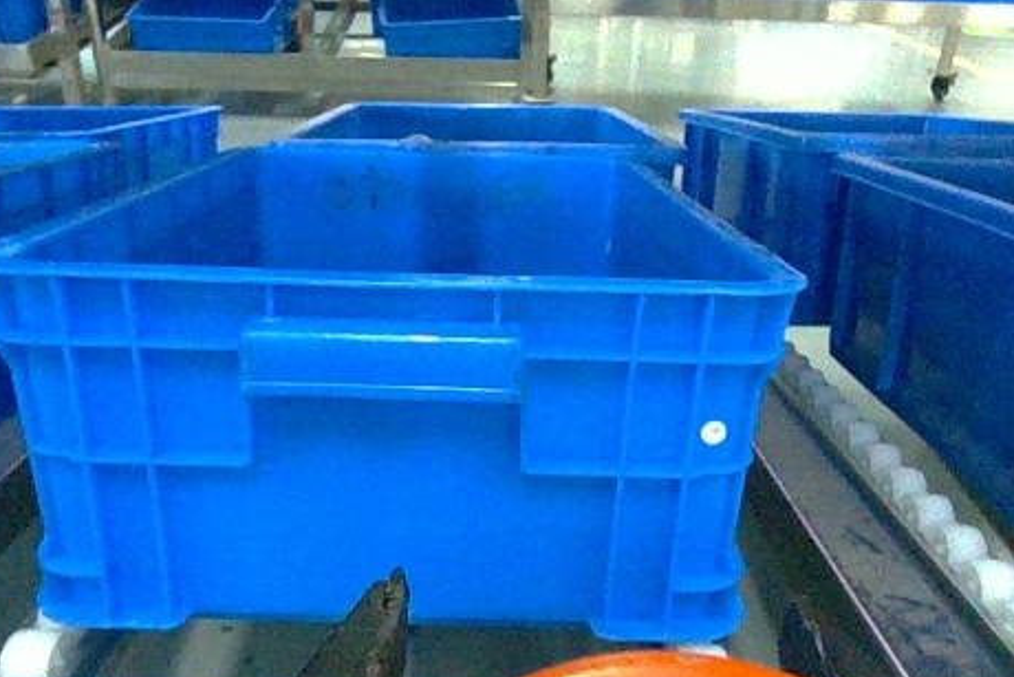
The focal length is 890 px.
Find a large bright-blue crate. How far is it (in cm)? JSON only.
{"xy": [303, 362], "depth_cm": 32.0}
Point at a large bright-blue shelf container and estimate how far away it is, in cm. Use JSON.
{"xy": [759, 166], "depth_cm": 86.4}
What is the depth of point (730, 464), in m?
0.357
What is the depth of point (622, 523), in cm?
36.6
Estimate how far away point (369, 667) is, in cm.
8.3
